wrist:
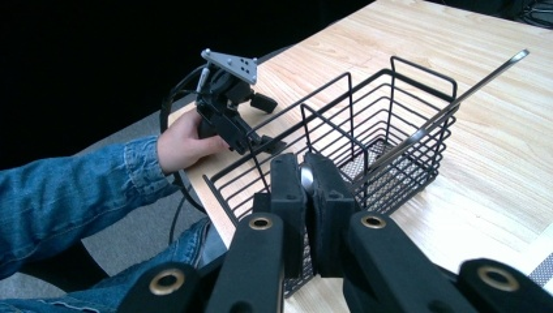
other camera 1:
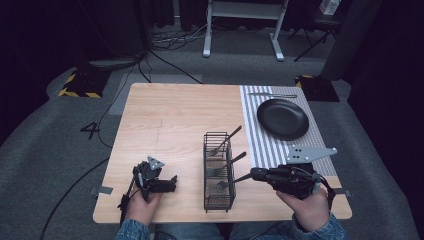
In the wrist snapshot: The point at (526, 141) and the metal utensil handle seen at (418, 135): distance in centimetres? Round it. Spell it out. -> twenty-two centimetres
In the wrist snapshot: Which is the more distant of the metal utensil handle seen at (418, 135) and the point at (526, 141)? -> the point at (526, 141)
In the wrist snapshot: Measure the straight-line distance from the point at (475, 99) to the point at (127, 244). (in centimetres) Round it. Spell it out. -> one hundred thirty-one centimetres
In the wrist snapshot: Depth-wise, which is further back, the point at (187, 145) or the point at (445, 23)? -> the point at (445, 23)
